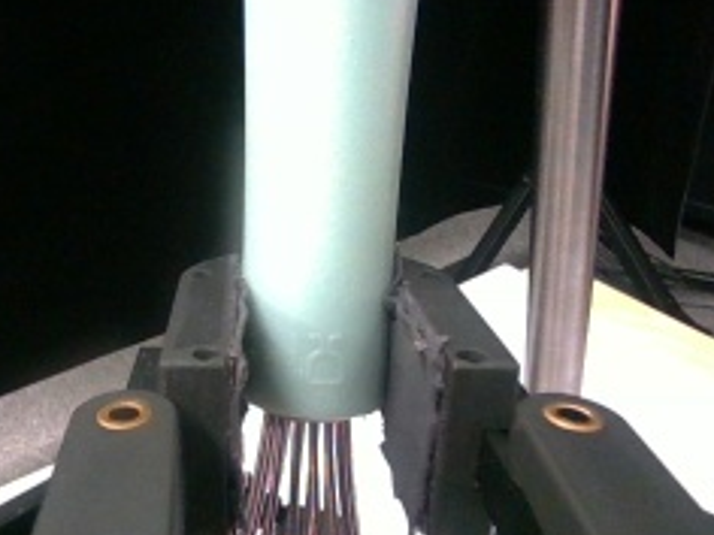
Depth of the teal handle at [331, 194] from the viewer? 9.3 centimetres
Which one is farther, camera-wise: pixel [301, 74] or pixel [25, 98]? Pixel [25, 98]
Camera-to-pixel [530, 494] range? 7.0 centimetres
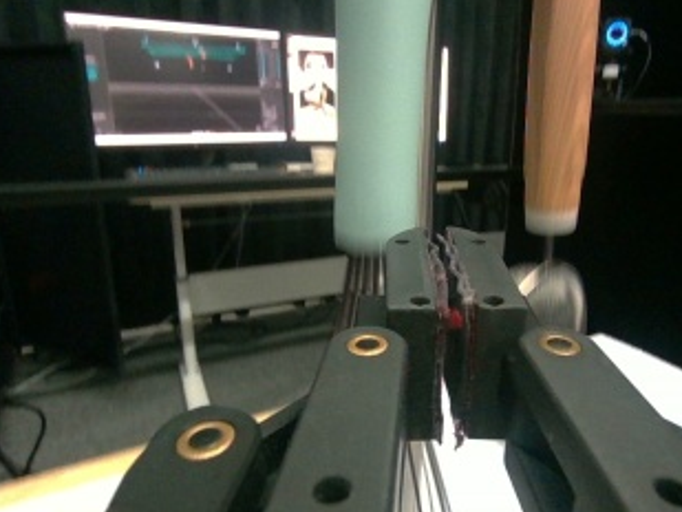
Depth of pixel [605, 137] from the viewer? 132.4 centimetres
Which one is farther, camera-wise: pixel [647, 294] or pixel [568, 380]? Pixel [647, 294]
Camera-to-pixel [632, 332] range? 131.7 centimetres
